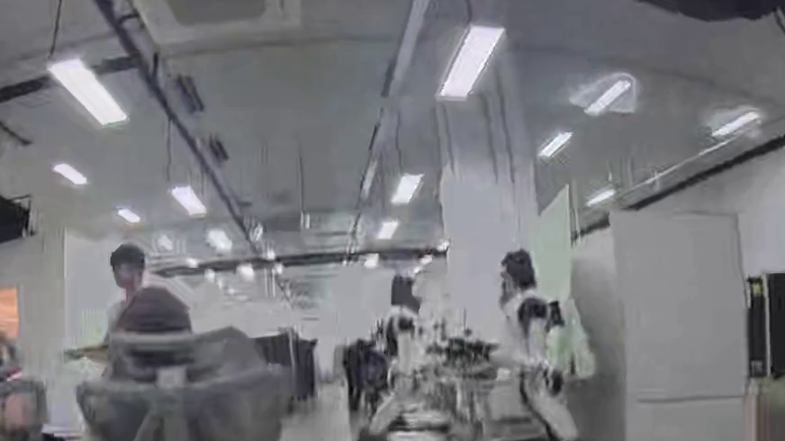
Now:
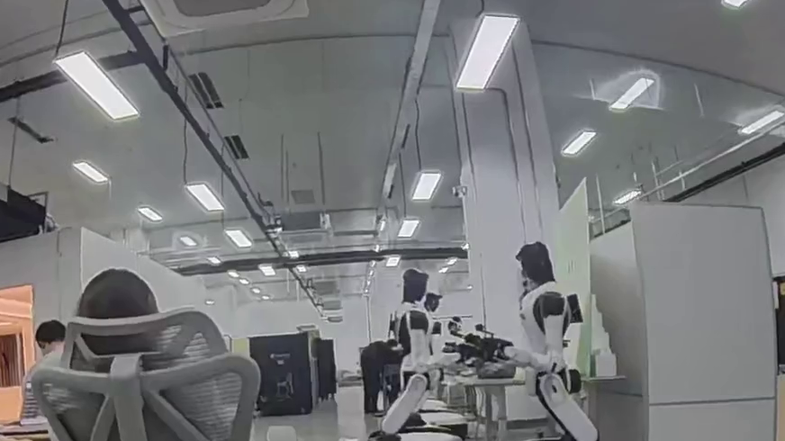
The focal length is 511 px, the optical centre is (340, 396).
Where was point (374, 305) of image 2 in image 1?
[350, 304]
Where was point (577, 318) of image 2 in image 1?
[559, 321]
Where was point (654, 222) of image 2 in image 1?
[633, 230]
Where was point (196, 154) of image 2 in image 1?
[180, 157]
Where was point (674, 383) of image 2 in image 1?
[651, 382]
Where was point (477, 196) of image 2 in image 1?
[458, 201]
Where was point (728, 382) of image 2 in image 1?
[703, 381]
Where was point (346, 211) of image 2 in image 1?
[324, 212]
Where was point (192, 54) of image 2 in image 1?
[178, 58]
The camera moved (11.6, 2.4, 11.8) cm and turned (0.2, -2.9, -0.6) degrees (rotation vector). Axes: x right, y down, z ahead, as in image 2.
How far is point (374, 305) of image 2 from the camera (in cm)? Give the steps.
In image 1: (350, 304)
Lens distortion: small
With the camera's turn undone = (350, 304) rotated by (-0.2, 2.9, 0.6) degrees = (377, 306)
Disparity in x = 377 − 374 = 3 px, too small to triangulate
Depth ≈ 725.5 cm
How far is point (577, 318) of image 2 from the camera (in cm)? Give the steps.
In image 1: (559, 321)
Lens distortion: too large to triangulate
Depth ≈ 267.0 cm
